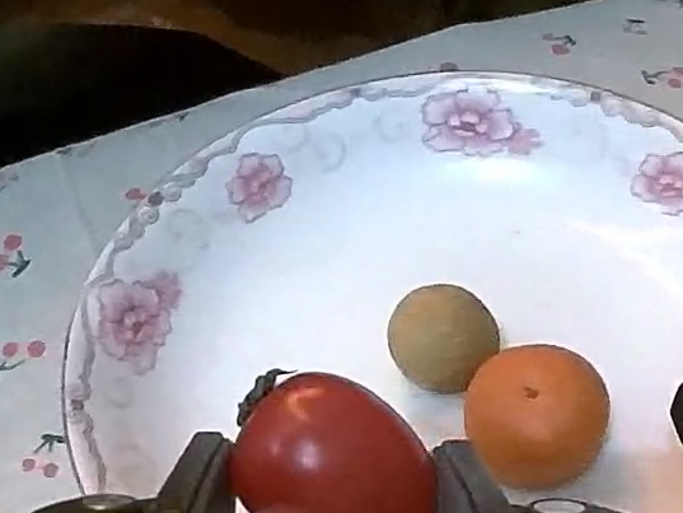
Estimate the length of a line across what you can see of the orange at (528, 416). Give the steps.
Real size ≈ 3.1 cm
Edges: (464, 416), (609, 416)
Size in pixels = 609 - 464 = 145 px
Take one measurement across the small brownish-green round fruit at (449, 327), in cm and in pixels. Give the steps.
Real size ≈ 2.4 cm
Edges: (405, 373), (478, 299)
Size in pixels = √((478 - 405)² + (373 - 299)²) = 104 px
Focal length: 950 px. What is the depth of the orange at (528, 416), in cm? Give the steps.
Depth = focal length · real size / size in pixels = 950 · 3.1 / 145 = 20.3 cm
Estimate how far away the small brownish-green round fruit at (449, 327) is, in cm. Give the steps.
Depth = focal length · real size / size in pixels = 950 · 2.4 / 104 = 21.9 cm
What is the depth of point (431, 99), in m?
0.271
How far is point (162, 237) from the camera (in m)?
0.243
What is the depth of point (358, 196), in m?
0.269
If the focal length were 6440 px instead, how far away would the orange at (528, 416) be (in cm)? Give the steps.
Depth = focal length · real size / size in pixels = 6440 · 3.1 / 145 = 137.7 cm
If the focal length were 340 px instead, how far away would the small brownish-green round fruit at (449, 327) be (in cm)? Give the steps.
Depth = focal length · real size / size in pixels = 340 · 2.4 / 104 = 7.8 cm
